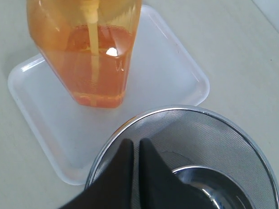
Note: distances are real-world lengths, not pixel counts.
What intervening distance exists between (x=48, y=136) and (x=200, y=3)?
0.343m

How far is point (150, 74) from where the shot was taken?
362 mm

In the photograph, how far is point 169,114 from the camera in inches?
11.25

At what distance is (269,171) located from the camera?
254 mm

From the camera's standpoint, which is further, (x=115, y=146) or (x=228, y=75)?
(x=228, y=75)

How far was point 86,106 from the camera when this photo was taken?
0.336m

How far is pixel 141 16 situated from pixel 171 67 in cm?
10.9

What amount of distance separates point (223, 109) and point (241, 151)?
0.095 meters

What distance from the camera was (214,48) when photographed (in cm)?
38.4

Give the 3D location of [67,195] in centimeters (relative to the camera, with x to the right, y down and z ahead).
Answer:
(-9.6, 12.0, 30.2)

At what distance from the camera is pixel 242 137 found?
0.902ft

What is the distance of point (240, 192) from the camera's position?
0.263m

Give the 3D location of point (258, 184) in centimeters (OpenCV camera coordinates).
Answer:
(13.7, 9.3, 26.4)

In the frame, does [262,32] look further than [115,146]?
Yes

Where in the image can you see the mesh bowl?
[212, 136]

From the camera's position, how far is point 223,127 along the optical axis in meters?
0.281

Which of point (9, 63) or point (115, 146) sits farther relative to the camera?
point (9, 63)

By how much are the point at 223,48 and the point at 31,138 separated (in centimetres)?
33.8
